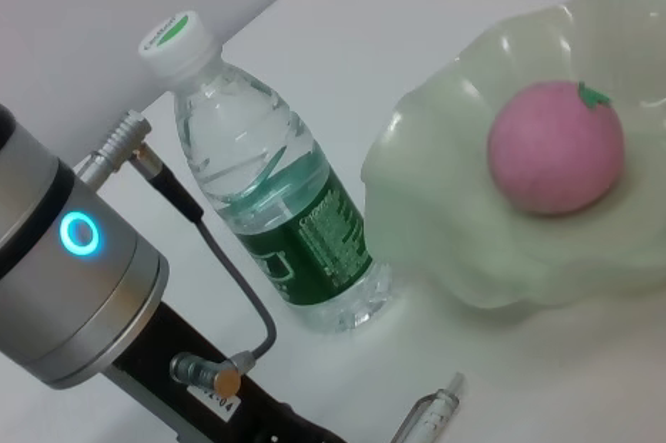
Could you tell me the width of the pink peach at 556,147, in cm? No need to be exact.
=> That'd be about 6 cm.
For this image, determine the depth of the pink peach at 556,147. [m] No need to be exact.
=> Depth: 0.40 m.
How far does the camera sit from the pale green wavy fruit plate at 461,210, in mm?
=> It's about 460 mm away.
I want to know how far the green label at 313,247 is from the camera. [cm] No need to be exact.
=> The camera is 42 cm from the green label at 313,247.
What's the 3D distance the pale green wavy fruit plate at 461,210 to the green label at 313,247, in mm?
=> Estimated: 93 mm.
